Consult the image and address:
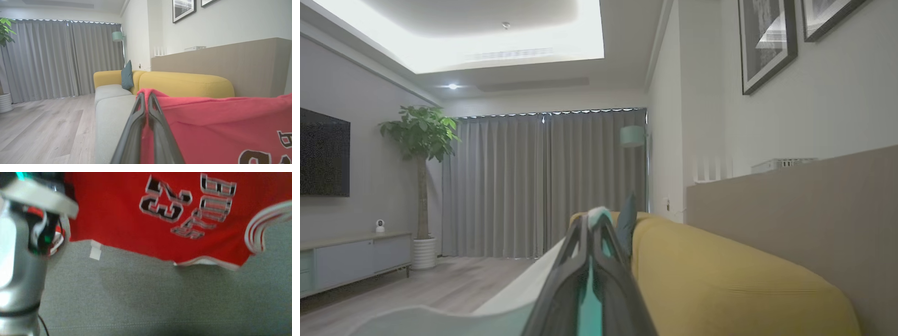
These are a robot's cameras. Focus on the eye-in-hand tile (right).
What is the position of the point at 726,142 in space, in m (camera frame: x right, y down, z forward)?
(0.824, -0.158, 1.814)

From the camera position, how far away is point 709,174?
1.783 m

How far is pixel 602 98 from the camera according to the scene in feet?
13.209

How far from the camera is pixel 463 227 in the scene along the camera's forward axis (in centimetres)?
386.7

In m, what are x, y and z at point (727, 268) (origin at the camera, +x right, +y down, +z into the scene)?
(0.247, 0.194, 0.509)

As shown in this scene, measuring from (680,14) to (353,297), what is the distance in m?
3.415

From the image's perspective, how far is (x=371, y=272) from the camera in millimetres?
2233

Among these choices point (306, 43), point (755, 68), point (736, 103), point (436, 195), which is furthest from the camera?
point (436, 195)

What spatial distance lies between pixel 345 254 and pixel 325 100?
4.702ft

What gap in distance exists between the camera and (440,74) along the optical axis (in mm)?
3503

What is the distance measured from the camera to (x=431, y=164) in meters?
3.755

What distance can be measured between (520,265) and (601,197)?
4.682ft

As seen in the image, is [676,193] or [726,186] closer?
[726,186]

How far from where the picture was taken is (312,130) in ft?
7.040

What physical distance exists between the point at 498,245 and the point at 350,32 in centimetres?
286.0

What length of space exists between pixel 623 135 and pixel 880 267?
2.971 metres

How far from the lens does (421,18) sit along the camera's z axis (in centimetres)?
268.2

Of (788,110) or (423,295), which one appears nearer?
(788,110)

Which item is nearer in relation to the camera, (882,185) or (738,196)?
(882,185)

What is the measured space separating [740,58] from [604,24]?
1.476 m

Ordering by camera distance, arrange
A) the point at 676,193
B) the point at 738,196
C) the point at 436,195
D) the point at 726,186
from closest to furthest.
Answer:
1. the point at 738,196
2. the point at 726,186
3. the point at 676,193
4. the point at 436,195

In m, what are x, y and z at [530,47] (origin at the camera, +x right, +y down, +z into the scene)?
(-0.787, -1.366, 3.230)

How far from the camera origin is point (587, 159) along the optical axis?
3929 mm
